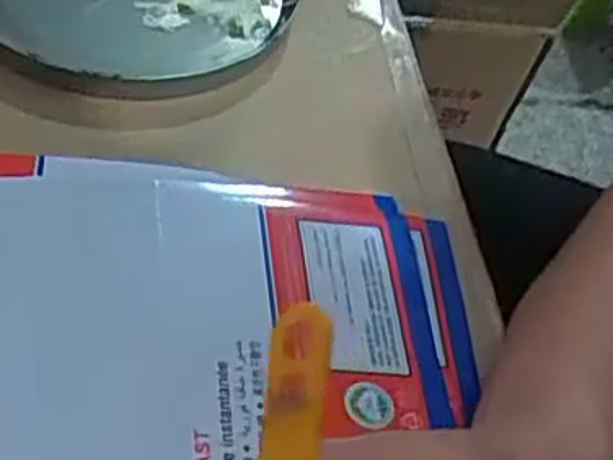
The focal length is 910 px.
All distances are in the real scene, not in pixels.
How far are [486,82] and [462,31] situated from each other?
9.8 cm

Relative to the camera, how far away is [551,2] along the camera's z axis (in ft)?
3.600

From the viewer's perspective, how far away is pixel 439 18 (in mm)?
1067

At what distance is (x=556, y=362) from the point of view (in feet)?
0.901

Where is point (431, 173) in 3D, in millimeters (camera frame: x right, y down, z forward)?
(51, -23, 400)

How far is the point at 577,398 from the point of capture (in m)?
0.254

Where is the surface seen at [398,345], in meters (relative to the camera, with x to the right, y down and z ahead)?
(0.028, 0.037, 0.297)

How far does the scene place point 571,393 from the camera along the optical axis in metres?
0.257

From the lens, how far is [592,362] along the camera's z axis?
0.889 ft

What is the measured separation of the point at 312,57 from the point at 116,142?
0.107 meters

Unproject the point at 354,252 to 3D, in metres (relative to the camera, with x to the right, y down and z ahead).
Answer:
(0.015, 0.008, 0.315)

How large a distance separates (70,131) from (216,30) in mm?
93

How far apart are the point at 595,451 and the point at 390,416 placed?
6.3 cm

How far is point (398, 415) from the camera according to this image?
0.919 feet

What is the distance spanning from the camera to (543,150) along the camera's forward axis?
1.634 meters

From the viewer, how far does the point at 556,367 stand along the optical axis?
27.2cm
